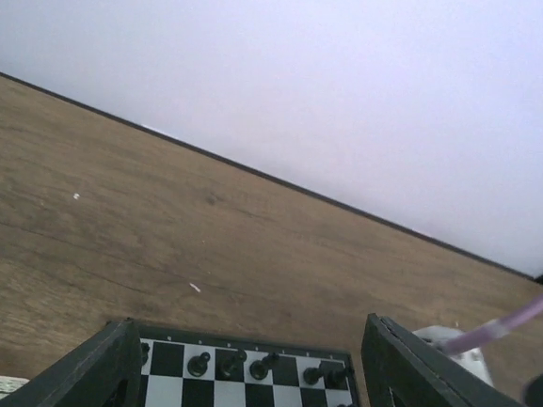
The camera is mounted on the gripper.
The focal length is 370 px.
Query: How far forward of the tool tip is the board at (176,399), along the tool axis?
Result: approx. 15.5 centimeters
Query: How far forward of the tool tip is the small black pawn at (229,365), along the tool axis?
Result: approx. 18.8 centimeters
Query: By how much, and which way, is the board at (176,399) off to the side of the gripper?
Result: 6.8 centimeters to the left
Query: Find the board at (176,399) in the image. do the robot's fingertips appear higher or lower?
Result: higher
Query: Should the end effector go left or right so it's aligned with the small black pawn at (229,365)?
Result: left
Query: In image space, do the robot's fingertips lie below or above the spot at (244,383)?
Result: above
